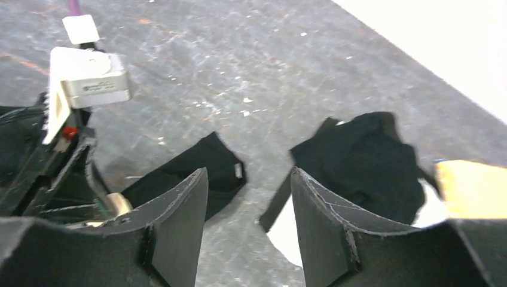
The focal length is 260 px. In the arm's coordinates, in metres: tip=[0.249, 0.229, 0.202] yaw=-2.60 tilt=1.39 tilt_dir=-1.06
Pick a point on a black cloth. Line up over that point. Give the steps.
Black cloth: at (210, 155)
Going straight down, the gripper lands at: (220, 231)
Offset right in the image ≈ -0.021 m
Offset up in the image ≈ 0.091 m
Image right, in the arm's axes = (cos(yaw), sin(yaw)) = (cos(-2.60), sin(-2.60)) = (-0.857, -0.516)
Image up, in the arm's axes = (-sin(yaw), cos(yaw)) = (0.516, -0.857)
Move = offset right * image right + offset up * image up = -0.021 * (-0.857, -0.516) + 0.091 * (0.516, -0.857) = (0.065, -0.067) m
Target = tip + move = (0.249, 0.229) + (0.065, -0.067) = (0.314, 0.162) m
Length of the move = sqrt(0.065^2 + (-0.067)^2) = 0.093 m
Already lined up (within 0.02 m)? 0.093 >= 0.02, so no
